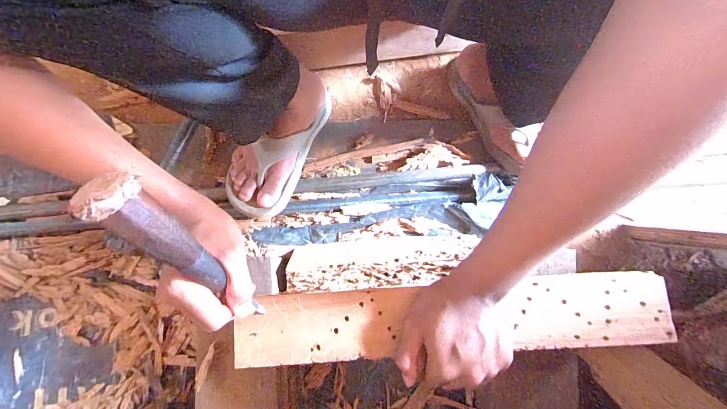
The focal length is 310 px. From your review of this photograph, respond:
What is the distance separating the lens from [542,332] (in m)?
0.334

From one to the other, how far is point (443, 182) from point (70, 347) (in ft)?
2.171

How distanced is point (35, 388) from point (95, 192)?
534 millimetres

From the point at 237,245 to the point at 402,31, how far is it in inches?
17.64

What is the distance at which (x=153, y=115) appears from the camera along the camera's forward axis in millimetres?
614

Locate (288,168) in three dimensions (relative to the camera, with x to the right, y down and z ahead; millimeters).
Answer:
(-124, -59, 517)

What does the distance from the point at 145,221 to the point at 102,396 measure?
0.462 metres

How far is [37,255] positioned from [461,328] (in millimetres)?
669

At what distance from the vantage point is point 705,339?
498 mm

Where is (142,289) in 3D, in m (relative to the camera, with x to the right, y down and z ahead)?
(-0.362, 0.140, 0.512)

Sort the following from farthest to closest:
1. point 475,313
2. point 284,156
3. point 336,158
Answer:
point 336,158
point 284,156
point 475,313

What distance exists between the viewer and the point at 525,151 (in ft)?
1.748

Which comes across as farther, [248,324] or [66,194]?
[66,194]

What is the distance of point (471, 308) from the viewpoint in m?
0.300

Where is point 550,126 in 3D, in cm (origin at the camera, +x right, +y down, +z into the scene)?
(13.4, -5.5, 22.2)

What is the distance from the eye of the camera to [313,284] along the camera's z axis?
0.473 m

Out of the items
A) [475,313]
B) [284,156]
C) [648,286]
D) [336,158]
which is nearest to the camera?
[475,313]

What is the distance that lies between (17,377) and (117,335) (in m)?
0.155

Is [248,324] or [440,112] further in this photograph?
[440,112]

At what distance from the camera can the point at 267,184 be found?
494 mm

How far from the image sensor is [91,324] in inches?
19.75

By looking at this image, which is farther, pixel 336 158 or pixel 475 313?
pixel 336 158

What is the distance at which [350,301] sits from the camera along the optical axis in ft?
1.147
